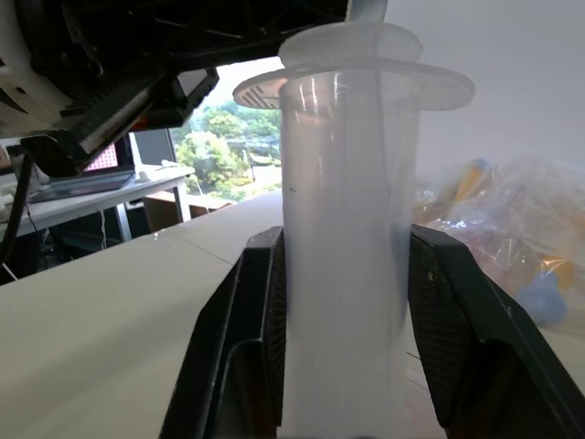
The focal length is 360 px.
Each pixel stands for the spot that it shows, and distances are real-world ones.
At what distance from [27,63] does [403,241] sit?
130 millimetres

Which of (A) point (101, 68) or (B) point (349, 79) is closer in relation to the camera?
(B) point (349, 79)

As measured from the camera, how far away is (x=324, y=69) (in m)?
0.079

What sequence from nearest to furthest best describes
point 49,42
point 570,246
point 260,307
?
point 260,307, point 49,42, point 570,246

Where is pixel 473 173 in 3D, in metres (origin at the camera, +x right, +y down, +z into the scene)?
(0.232, -0.058, 0.447)

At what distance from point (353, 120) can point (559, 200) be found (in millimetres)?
403

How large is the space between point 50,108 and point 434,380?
14.5 cm

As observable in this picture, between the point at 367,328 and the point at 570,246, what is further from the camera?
the point at 570,246

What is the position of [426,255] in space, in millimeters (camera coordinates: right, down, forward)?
(30, 8, 77)

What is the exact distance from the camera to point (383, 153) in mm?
81

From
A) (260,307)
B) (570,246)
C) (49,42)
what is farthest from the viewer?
(570,246)

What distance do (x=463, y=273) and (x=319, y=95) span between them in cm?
4.8

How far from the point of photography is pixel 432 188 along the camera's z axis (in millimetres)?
449

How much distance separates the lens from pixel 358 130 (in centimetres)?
8.0

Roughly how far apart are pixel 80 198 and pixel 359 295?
0.983 metres

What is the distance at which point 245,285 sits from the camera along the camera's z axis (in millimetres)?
70

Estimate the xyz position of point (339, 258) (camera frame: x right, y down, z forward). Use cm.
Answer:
(1.2, 0.9, 8.3)

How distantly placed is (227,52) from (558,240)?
363 mm

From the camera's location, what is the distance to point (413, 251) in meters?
0.084

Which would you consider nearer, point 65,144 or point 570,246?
point 65,144

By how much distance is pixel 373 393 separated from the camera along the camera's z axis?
0.295ft

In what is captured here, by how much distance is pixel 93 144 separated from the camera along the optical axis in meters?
0.094

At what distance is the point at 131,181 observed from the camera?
946 mm
